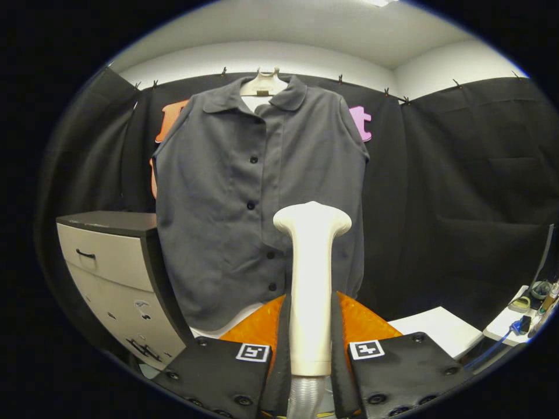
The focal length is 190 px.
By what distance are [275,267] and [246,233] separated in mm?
93

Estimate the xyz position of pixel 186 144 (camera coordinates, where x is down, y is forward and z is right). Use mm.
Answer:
(-159, 352, -203)

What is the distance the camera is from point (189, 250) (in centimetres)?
33.8

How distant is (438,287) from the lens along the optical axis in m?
0.731

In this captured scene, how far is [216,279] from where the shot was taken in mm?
342

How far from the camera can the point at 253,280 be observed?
351 mm

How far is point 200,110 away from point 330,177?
344 millimetres

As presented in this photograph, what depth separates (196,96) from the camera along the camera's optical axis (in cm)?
37.3

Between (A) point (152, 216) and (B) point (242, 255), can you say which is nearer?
(B) point (242, 255)

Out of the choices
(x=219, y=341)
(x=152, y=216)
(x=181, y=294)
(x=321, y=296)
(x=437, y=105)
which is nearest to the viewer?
(x=219, y=341)

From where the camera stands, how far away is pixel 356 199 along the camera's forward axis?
1.097ft

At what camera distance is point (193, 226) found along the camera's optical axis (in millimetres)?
348

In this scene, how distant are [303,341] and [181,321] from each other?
459 millimetres

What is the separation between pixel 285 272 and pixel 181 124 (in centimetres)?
43.6

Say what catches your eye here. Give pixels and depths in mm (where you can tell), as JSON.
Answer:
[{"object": "steamer", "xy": [312, 279], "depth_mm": 130}, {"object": "cabinet", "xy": [110, 273]}, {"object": "shirt", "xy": [247, 198], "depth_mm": 355}, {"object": "hanger", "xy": [262, 84]}]

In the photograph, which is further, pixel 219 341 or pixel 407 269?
pixel 407 269

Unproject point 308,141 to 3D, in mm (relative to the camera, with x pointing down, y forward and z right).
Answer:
(-161, 363, 55)

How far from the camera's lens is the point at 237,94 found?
0.353 meters
